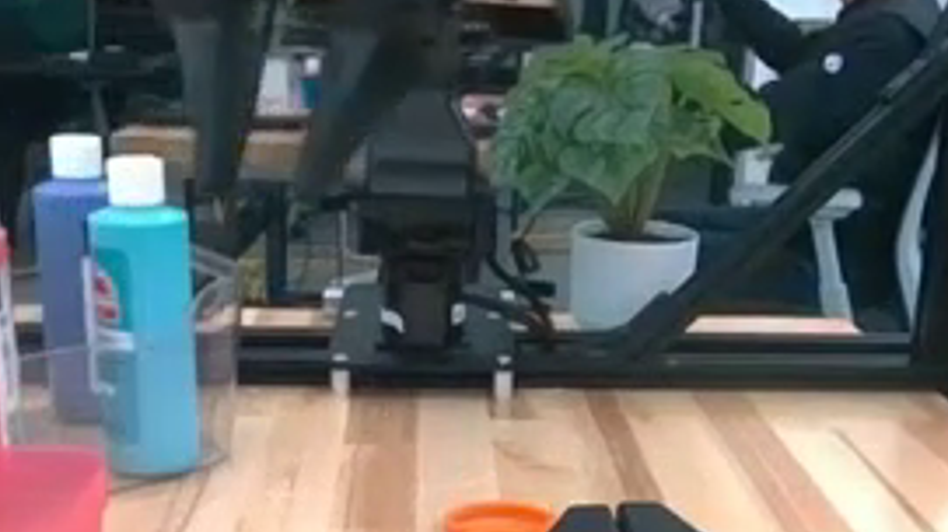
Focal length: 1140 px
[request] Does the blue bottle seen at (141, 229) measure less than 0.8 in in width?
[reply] no
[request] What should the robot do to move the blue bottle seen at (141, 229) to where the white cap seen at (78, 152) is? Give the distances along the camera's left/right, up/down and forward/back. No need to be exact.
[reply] 2 in left, 2 in up, 3 in forward
